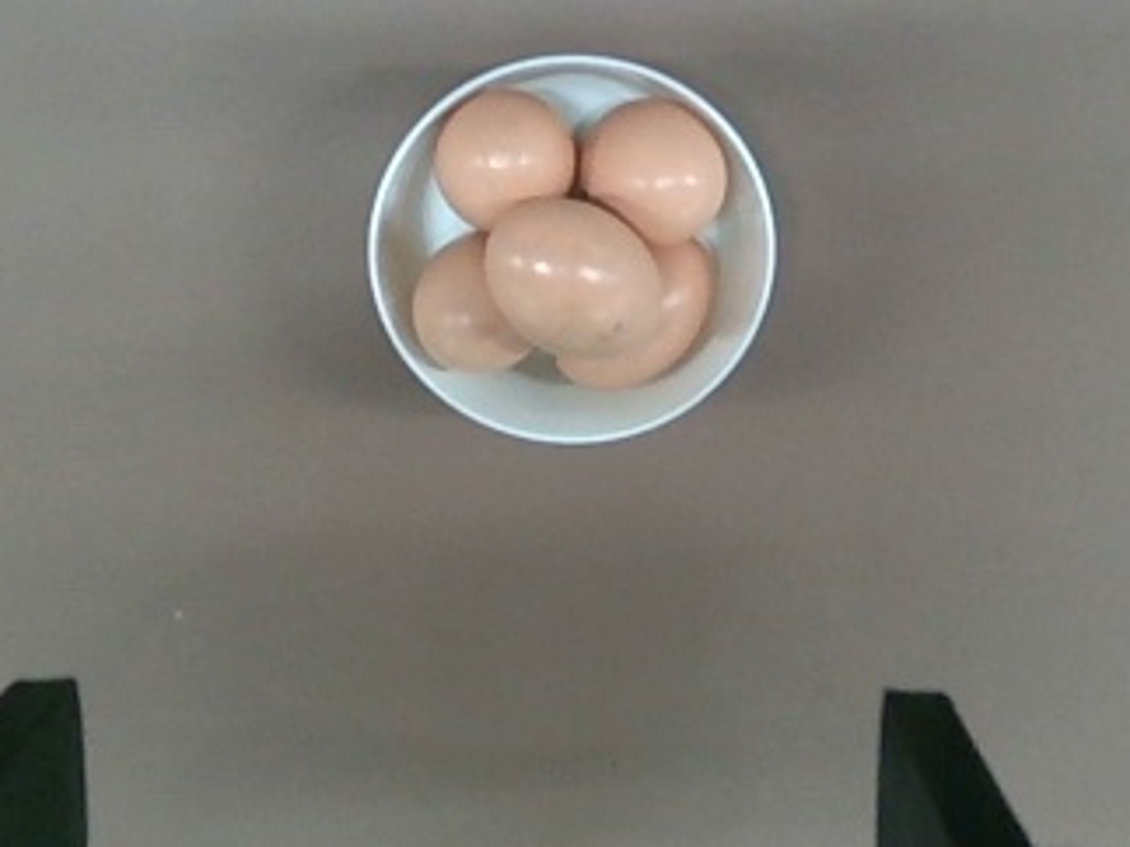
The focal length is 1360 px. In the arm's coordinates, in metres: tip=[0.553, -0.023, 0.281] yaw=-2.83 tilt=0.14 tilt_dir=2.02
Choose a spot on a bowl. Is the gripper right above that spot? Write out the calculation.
Bowl: pixel (565, 250)
Spot straight below the gripper: (518, 254)
Offset right in the picture ≈ 0.012 m
Offset up in the picture ≈ 0.001 m
Picture right, in the arm's axes = (cos(yaw), sin(yaw)) = (cos(-2.83), sin(-2.83)) = (-0.952, -0.307)
Picture up, in the arm's axes = (-sin(yaw), cos(yaw)) = (0.307, -0.952)
Move = offset right · picture right + offset up · picture up = 0.012 · (-0.952, -0.307) + 0.001 · (0.307, -0.952) = (-0.011, -0.005) m
Target = tip + move = (0.553, -0.023) + (-0.011, -0.005) = (0.542, -0.028) m
Distance to move = √((-0.011)² + (-0.005)²) = 0.012 m
Lined up (within 0.02 m)? 0.012 < 0.02, so yes
